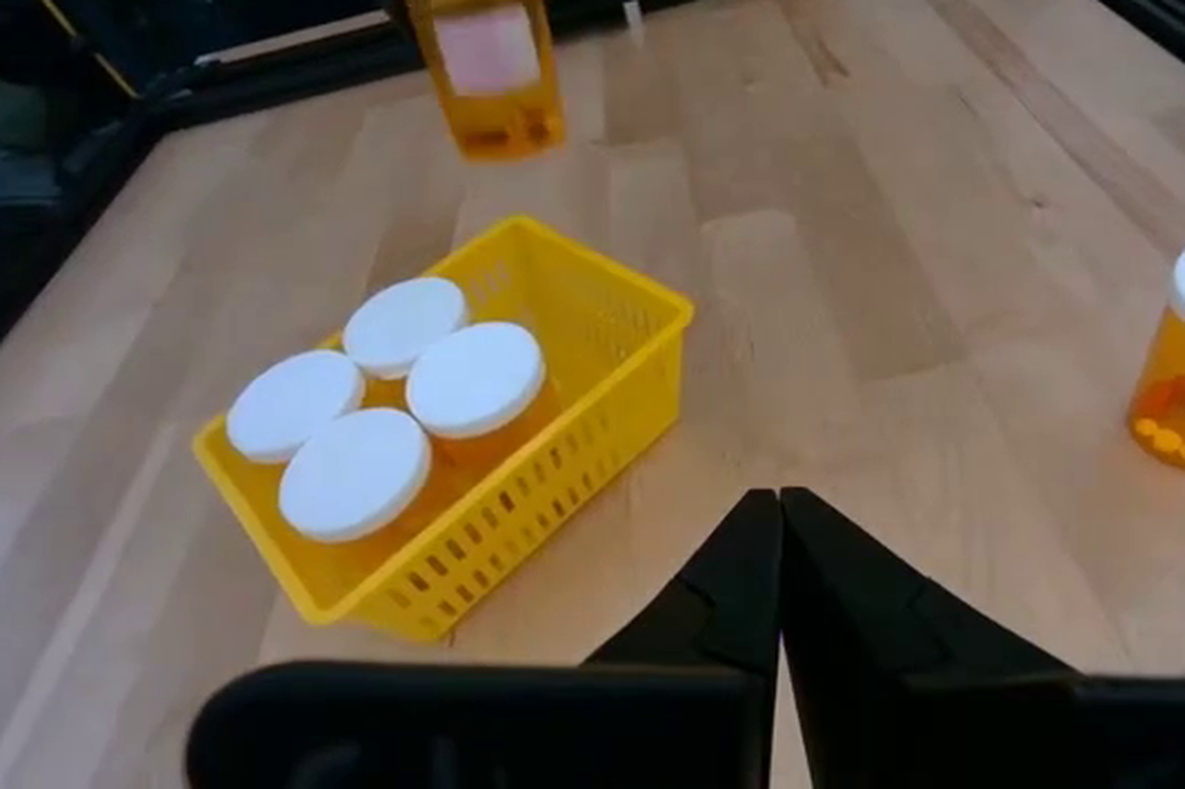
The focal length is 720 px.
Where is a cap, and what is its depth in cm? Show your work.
Pixel: (354, 478)
Edges: (301, 531), (411, 421)
Span in pixels = √((411 - 301)² + (531 - 421)²) = 156 px
Physical span ≈ 4.2 cm
Depth = focal length × physical span / span in pixels = 720 × 4.2 / 156 = 19.4 cm
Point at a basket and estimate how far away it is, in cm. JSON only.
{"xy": [605, 318], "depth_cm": 29.0}
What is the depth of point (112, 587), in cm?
28.3
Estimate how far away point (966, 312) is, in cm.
29.7
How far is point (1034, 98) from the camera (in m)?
0.39
